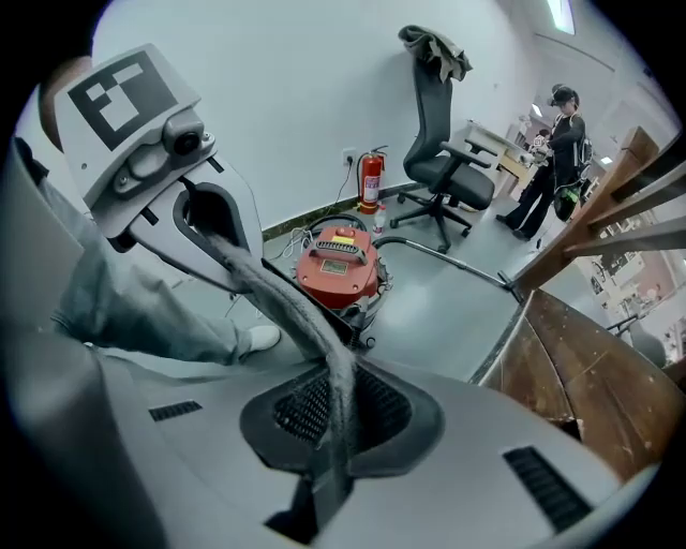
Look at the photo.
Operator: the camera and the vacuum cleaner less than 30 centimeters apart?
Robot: no
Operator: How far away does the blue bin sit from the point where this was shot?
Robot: blue bin not visible
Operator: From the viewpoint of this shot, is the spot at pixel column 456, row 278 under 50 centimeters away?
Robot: no
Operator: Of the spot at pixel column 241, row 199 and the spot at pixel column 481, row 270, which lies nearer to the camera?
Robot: the spot at pixel column 241, row 199
